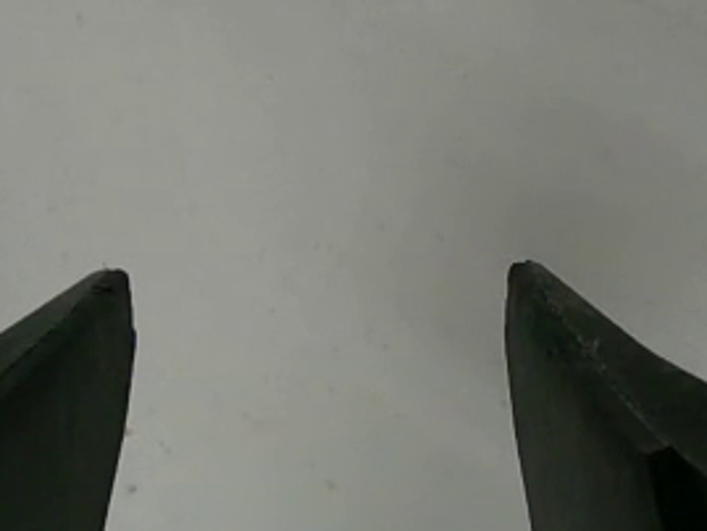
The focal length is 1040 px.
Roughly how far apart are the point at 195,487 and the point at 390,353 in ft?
0.407

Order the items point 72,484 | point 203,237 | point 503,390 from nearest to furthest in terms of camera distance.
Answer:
point 72,484
point 503,390
point 203,237

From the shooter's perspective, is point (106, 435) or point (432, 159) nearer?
point (106, 435)

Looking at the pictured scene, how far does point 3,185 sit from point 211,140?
0.420 ft

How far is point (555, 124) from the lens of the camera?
0.981 ft

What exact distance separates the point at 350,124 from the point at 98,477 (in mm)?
222

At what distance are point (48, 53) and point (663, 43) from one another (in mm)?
251

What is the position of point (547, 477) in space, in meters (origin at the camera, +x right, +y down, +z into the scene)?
(0.022, 0.024, 0.120)

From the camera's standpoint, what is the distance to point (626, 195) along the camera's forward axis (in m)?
0.293

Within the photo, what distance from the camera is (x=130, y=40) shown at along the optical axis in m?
0.387

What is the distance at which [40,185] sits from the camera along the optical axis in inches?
17.26

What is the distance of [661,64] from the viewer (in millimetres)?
277

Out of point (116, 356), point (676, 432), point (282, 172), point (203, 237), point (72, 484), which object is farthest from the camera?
point (203, 237)

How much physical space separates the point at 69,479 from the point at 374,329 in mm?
241

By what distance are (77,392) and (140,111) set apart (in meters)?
0.285

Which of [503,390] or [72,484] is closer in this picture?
[72,484]

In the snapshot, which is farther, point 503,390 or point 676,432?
point 503,390

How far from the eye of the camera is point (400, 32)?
320 millimetres

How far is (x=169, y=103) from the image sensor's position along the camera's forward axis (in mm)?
384

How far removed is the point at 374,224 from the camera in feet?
1.133

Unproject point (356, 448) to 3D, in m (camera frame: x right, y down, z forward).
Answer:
(0.001, 0.064, 0.377)

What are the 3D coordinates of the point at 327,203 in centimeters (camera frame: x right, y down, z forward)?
(-0.9, -2.1, 35.5)

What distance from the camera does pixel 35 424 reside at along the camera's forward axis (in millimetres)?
107
